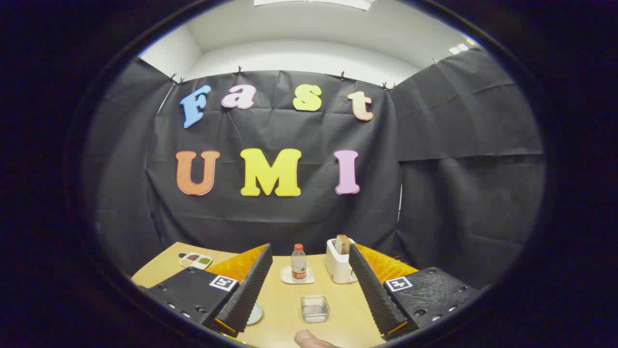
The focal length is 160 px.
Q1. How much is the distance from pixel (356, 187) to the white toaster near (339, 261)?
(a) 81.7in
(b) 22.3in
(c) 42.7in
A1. (b)

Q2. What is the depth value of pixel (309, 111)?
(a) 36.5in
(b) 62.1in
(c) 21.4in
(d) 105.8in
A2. (a)

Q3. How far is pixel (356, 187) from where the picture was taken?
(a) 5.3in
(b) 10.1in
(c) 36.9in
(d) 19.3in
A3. (c)

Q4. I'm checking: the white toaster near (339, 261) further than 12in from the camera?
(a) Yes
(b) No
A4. (a)

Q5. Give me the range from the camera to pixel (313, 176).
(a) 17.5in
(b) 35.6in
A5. (b)

